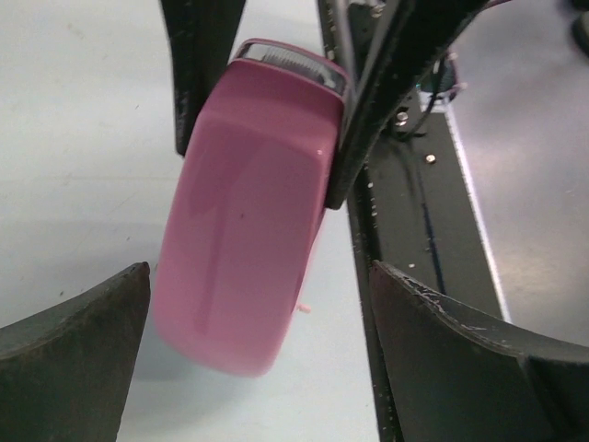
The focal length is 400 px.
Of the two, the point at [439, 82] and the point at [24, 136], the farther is the point at [439, 82].
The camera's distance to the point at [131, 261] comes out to 319 millimetres.
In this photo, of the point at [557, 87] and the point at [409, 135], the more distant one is the point at [557, 87].
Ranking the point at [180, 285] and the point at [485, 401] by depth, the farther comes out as the point at [180, 285].
